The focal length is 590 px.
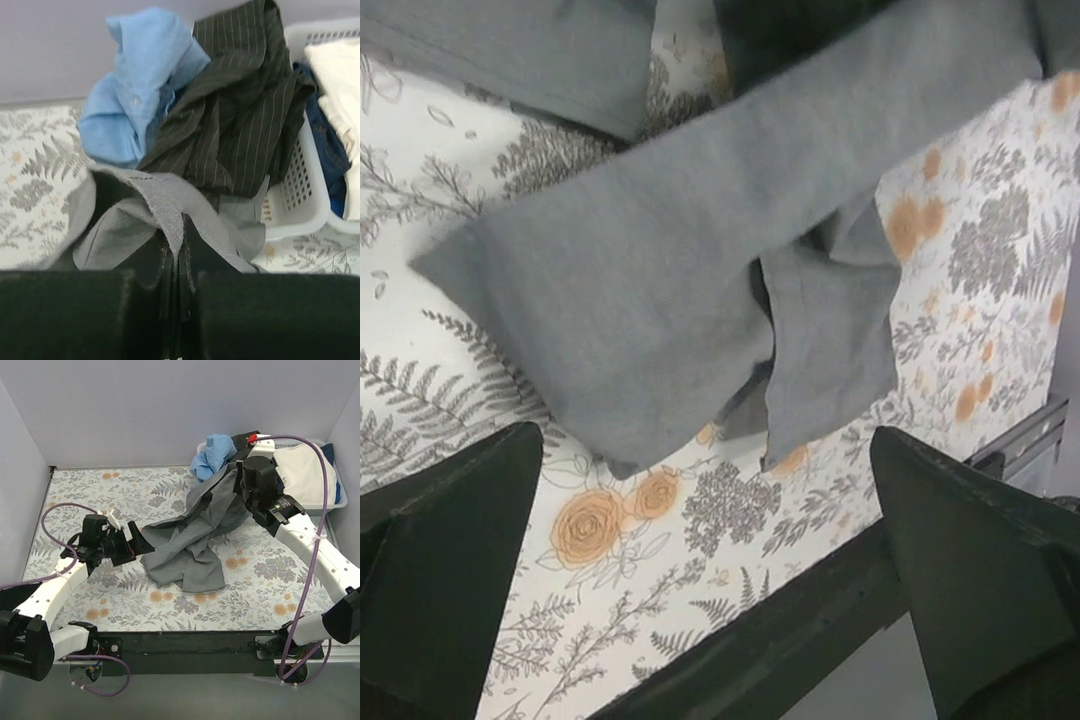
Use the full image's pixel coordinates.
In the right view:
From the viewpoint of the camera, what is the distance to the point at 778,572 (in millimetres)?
405

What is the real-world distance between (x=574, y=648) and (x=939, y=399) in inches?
14.39

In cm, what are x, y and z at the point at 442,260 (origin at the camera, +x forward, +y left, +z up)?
(21.0, 10.0, 3.6)

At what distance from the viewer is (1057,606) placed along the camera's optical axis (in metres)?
0.070

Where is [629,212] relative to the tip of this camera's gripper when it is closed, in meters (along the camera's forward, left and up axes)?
(0.067, 0.029, 0.074)

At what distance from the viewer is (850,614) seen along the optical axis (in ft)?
1.617

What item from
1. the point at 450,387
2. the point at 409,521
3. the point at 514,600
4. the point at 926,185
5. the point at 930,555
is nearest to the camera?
the point at 409,521

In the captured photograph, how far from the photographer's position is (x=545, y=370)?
0.697ft

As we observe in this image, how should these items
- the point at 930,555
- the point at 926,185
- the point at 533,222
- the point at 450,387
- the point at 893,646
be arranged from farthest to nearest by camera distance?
1. the point at 893,646
2. the point at 926,185
3. the point at 450,387
4. the point at 533,222
5. the point at 930,555

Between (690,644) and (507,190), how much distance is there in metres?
0.281

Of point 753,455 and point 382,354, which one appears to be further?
point 753,455

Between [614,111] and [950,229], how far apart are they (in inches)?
12.36

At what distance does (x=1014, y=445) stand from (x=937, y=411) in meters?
0.215

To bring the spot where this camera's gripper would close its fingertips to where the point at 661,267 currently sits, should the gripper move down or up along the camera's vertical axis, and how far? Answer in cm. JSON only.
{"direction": "up", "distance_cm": 5.5}

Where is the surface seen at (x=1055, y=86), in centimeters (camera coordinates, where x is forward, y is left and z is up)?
(53.8, -30.6, 25.0)

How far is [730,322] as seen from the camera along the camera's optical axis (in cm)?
28.5

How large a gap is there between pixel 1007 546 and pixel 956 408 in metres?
0.499

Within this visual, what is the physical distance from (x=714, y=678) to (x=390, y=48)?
0.378 metres

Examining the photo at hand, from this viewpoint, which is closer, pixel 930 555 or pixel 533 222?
pixel 930 555

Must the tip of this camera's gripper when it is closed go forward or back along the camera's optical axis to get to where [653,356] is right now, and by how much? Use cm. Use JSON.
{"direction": "forward", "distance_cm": 9.7}

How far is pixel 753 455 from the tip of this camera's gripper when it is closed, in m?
0.212

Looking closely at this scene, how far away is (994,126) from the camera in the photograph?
0.478 m

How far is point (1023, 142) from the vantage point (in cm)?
52.0

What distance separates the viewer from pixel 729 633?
381 millimetres

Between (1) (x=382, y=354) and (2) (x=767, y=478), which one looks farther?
(2) (x=767, y=478)

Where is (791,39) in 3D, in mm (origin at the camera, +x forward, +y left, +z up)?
(298, -36, 162)

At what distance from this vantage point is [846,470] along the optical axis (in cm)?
43.6
